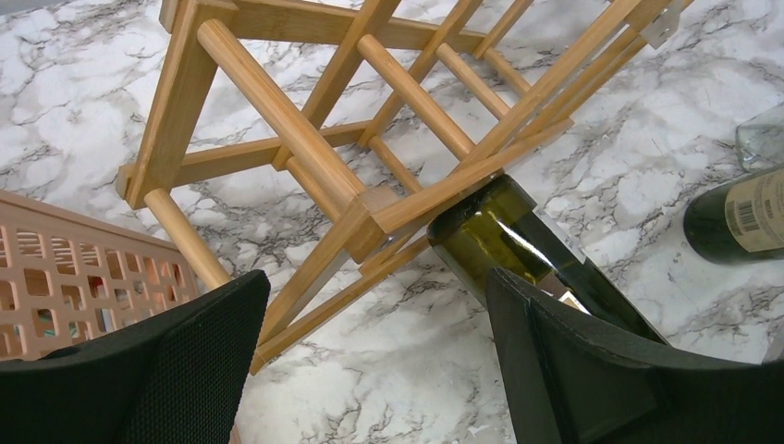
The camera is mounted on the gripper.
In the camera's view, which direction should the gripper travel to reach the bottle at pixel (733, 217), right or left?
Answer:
Right
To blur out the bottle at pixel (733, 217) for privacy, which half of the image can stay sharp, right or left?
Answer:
Left
